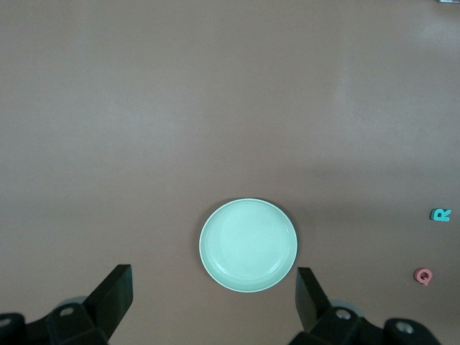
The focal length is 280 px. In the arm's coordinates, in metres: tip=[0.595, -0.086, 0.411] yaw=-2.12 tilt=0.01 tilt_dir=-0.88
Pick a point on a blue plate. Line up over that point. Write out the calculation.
Blue plate: at (248, 240)
Going straight down, the gripper lands at: (227, 189)
Error right in the picture: about 0.042 m
Error up in the picture: about -0.108 m
Picture right, in the arm's axes = (cos(yaw), sin(yaw)) = (cos(-2.12), sin(-2.12)) = (-0.522, -0.853)
Picture up, in the arm's axes = (-sin(yaw), cos(yaw)) = (0.853, -0.522)
Move = error right * picture right + error up * picture up = 0.042 * (-0.522, -0.853) + (-0.108) * (0.853, -0.522) = (-0.114, 0.021) m
Target = tip + move = (0.595, -0.086) + (-0.114, 0.021) = (0.481, -0.065) m
Distance to move = sqrt((-0.114)^2 + 0.021^2) = 0.116 m
Lined up before moving (within 0.02 m)? 0.116 >= 0.02, so no
